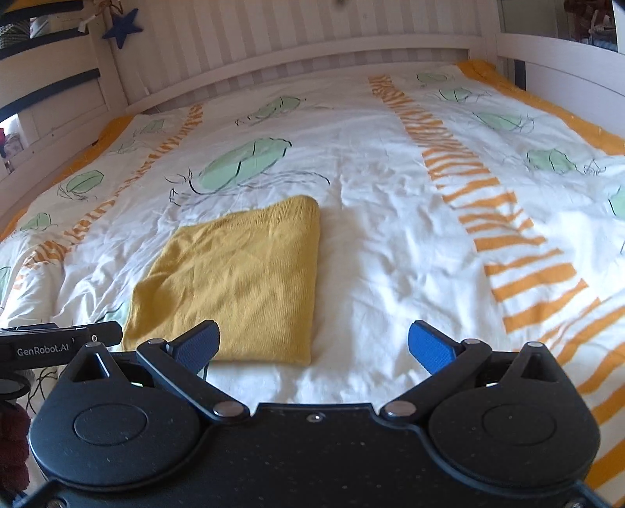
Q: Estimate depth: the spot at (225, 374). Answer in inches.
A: 8.5
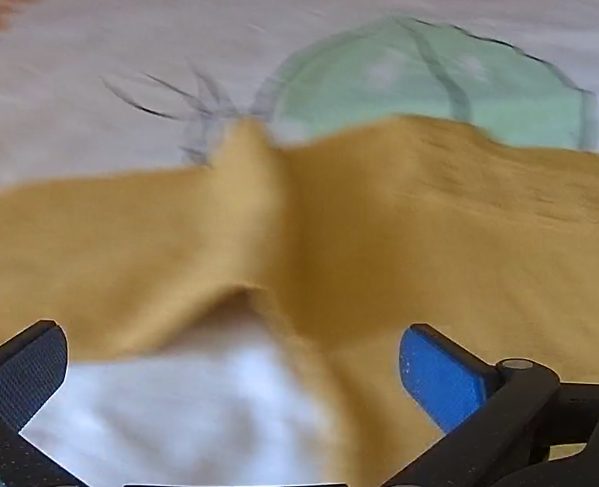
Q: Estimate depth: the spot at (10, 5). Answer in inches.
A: 20.3
